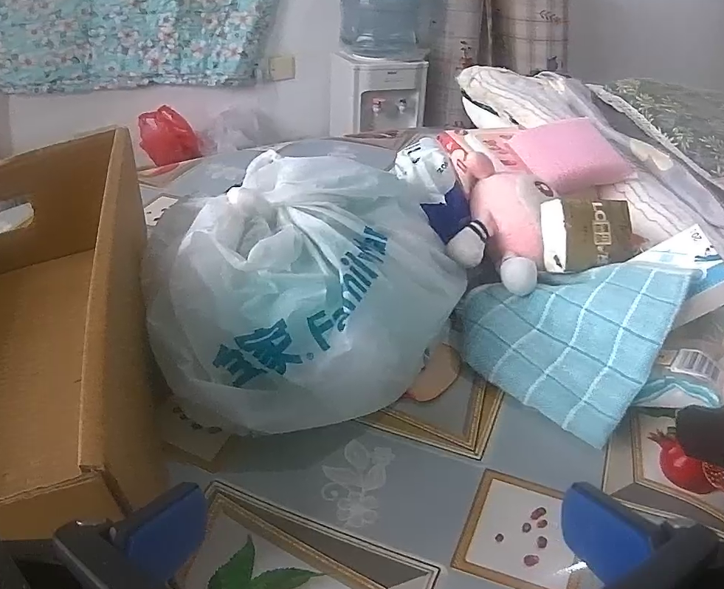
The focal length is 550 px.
Query: What is the depth value of pixel (62, 64)?
Result: 152.1 centimetres, roughly.
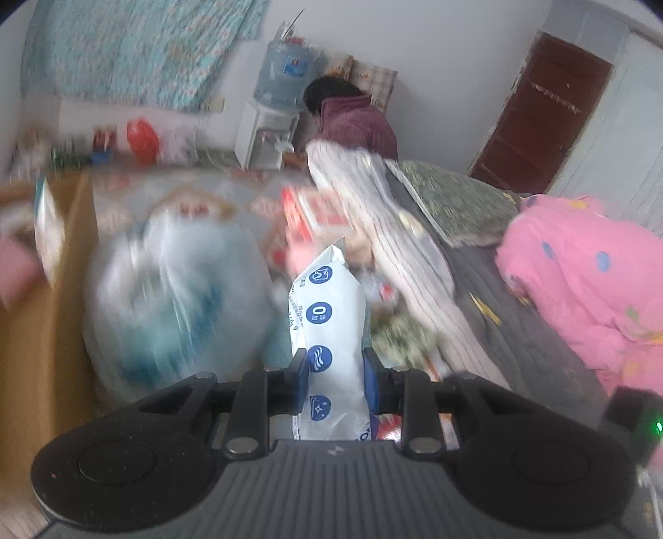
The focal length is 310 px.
Query: What is the depth value of pixel (526, 131)?
Result: 214.0 centimetres, roughly.
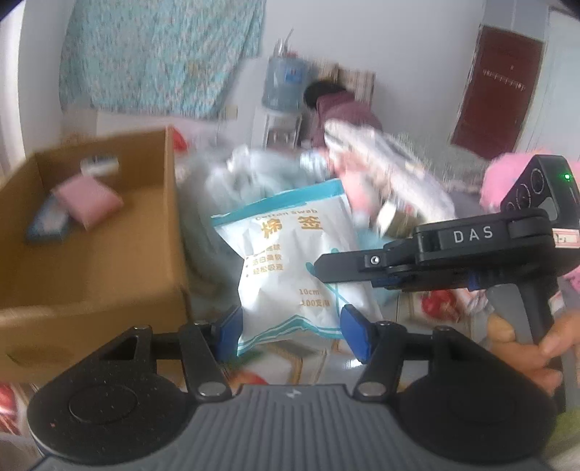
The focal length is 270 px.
Query: What is the depth value of pixel (246, 46)?
Result: 142.8 centimetres, roughly.
